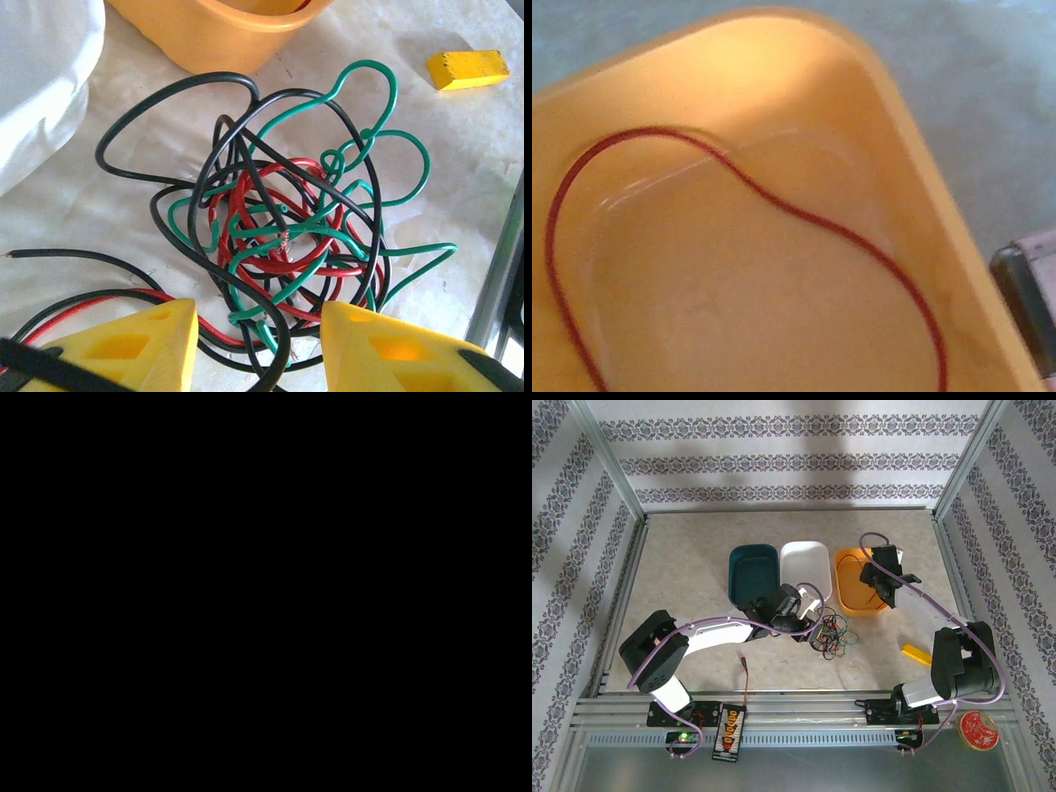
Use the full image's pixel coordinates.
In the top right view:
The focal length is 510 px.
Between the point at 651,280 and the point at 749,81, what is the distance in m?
0.093

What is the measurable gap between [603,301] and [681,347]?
42mm

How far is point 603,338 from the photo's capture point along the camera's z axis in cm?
21.5

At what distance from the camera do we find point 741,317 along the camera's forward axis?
0.673 ft

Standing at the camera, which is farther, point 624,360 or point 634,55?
point 624,360

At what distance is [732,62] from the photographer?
19.9cm

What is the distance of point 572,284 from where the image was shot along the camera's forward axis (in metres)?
0.219

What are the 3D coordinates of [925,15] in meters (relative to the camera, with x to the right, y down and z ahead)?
(0.062, -0.084, 0.240)

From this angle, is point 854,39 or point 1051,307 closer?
point 1051,307

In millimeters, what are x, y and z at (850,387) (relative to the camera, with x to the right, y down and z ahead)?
(21, 73, 186)

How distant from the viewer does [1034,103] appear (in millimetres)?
213

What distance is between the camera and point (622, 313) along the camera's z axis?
0.217m

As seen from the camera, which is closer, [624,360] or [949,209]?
[949,209]

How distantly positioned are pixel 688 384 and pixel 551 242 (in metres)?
0.080

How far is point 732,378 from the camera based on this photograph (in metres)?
0.198

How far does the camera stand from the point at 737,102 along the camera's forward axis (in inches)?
8.55

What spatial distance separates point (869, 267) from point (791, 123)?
0.071 meters
